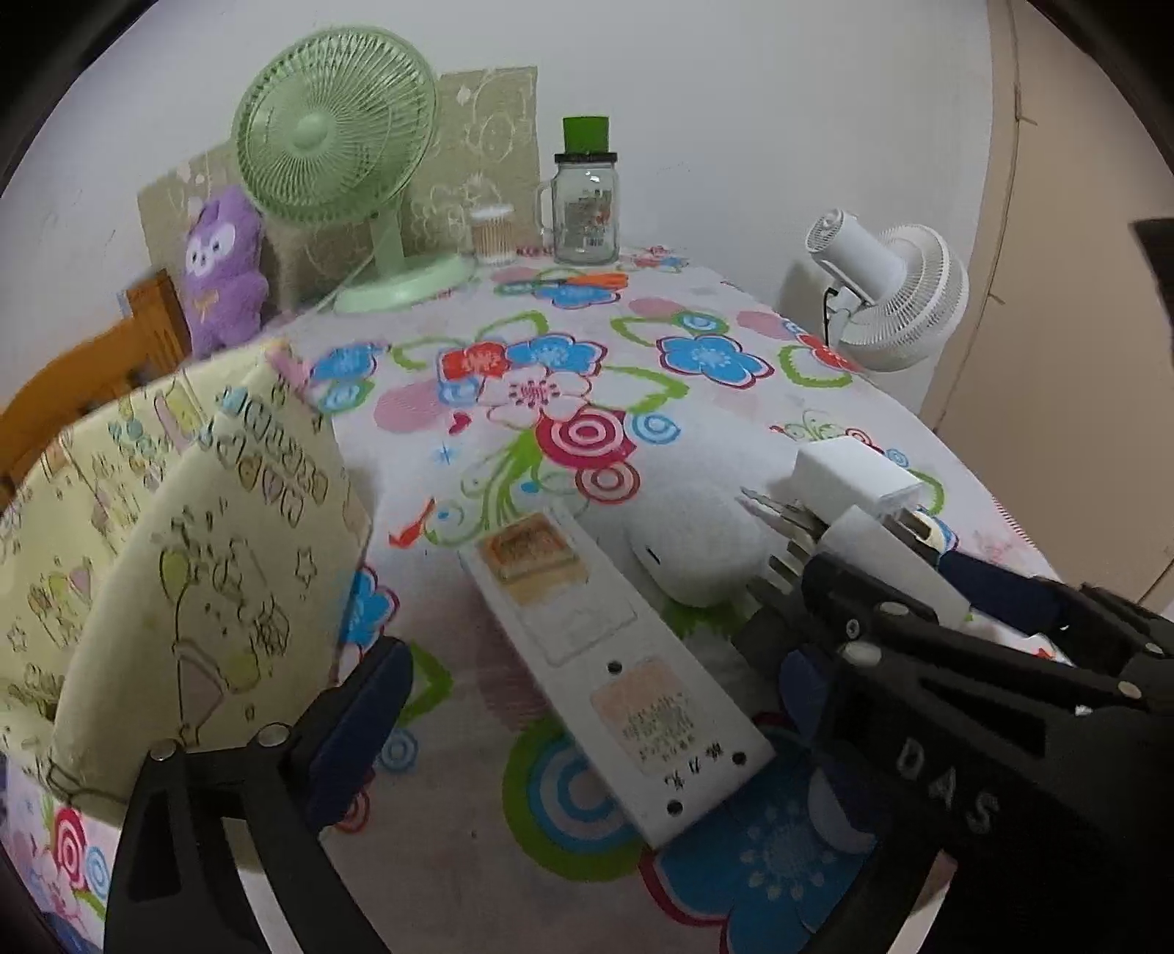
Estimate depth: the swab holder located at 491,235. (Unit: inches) 18.3
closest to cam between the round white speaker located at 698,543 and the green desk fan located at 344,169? round white speaker
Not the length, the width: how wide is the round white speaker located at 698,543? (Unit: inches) 1.8
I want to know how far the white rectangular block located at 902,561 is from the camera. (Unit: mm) 107
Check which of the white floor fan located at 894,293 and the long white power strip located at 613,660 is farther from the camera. white floor fan
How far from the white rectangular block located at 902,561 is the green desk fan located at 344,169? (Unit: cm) 46.6
